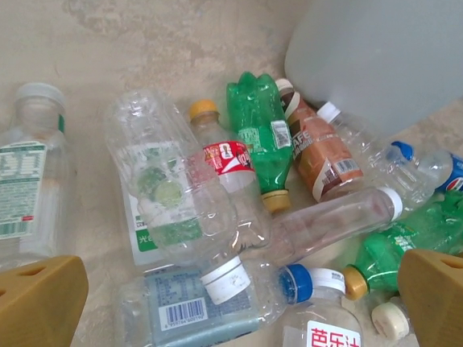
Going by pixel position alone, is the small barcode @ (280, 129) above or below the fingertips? above
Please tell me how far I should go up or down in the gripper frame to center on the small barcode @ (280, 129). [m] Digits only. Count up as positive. -0.057
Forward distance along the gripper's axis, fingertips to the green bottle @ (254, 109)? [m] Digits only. 0.269
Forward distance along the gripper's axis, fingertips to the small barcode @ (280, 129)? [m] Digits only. 0.252
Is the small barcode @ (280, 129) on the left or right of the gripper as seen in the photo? right
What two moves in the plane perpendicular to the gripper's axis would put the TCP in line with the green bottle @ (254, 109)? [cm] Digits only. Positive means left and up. -1.7, -4.0
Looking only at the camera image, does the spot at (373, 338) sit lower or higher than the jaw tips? lower
